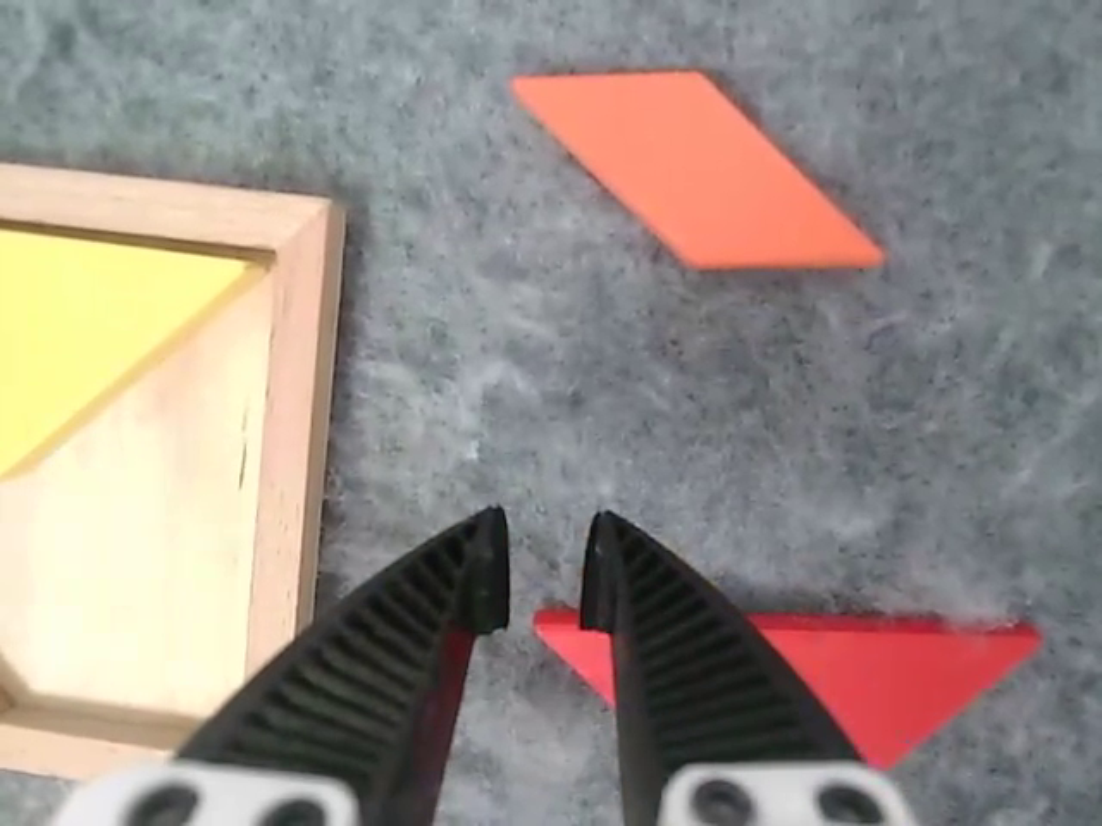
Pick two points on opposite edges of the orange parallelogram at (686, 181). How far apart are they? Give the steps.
Actual size ≈ 2.6 cm
Edge pixels: (646, 224), (748, 119)
Apparent size = sqrt((748 - 646)^2 + (224 - 119)^2) = 146 px
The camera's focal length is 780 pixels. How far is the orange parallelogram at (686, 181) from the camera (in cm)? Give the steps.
Depth = focal length * actual size / apparent size = 780 * 2.6 / 146 = 13.9 cm
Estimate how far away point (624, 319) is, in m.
0.15
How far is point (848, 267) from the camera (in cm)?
14.9
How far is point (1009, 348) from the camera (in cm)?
14.8
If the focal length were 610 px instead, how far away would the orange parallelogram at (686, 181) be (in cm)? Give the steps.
Depth = focal length * actual size / apparent size = 610 * 2.6 / 146 = 10.9 cm
